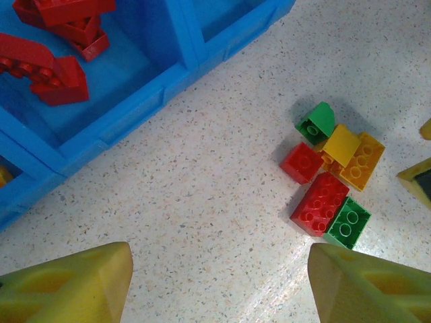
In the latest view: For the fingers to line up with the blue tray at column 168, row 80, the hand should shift 2 in to the left.
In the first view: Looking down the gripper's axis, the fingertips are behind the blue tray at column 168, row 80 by 7 in.
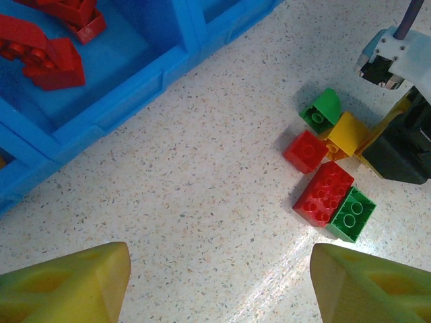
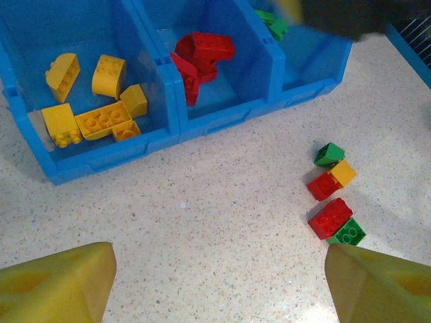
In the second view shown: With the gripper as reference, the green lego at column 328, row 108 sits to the right.
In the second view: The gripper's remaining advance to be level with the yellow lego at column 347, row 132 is 7 in.
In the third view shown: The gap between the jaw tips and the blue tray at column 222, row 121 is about 11 in.
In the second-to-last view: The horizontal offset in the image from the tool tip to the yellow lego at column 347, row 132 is 5 in to the right.
